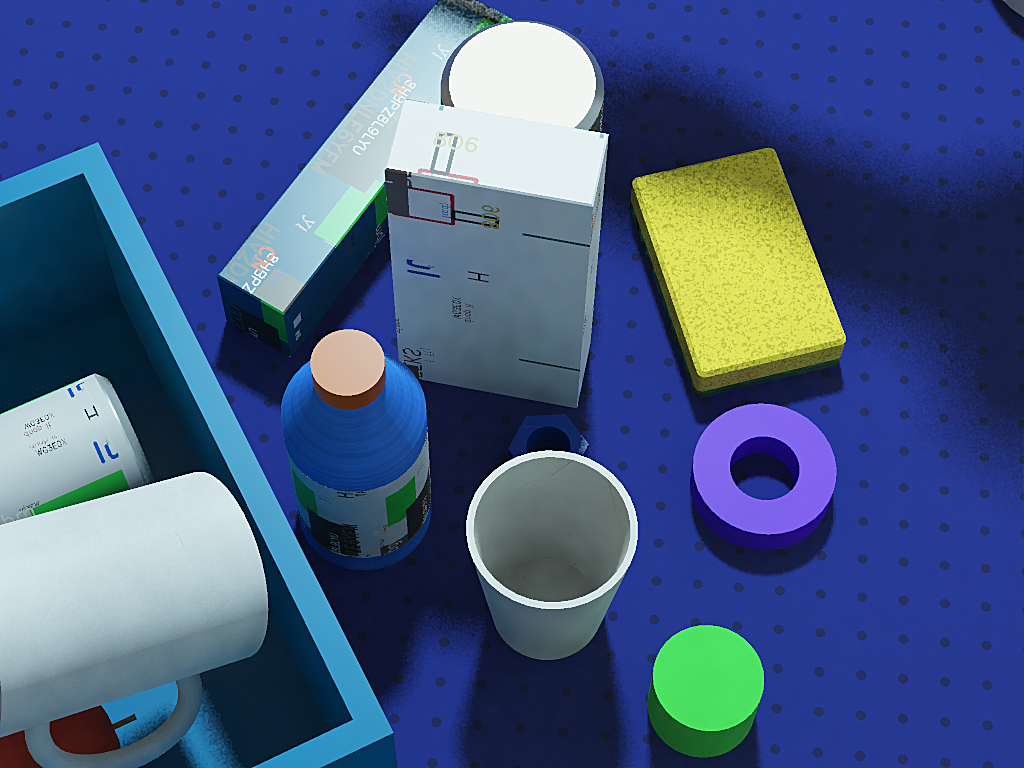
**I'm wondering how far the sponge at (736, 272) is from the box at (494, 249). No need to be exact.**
about 169 mm

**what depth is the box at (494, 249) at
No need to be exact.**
about 962 mm

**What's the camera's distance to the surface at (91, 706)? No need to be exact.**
about 889 mm

